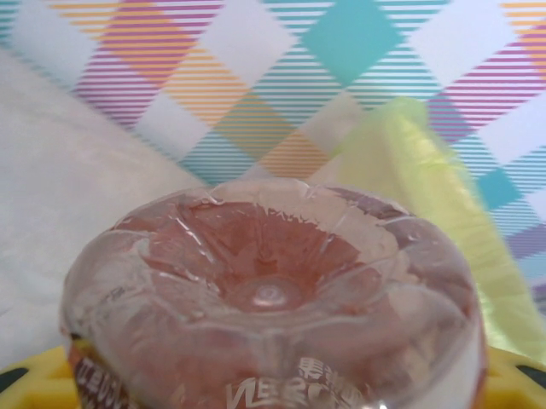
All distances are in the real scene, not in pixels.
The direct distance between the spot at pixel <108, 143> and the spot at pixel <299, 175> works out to 28.4 cm.
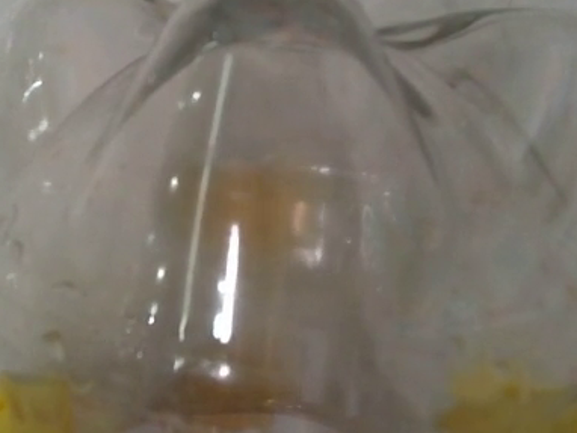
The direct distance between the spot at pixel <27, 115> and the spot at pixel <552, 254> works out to 10.3 cm.
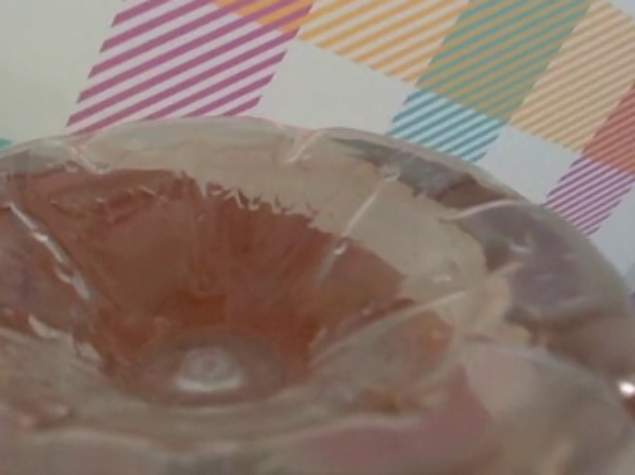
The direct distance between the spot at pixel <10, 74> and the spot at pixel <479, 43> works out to 25.0 cm.
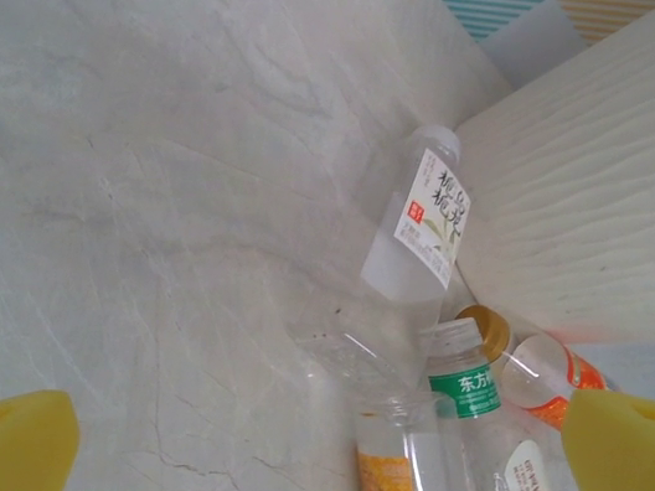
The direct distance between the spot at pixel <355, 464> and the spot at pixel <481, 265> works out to 17.5 cm.
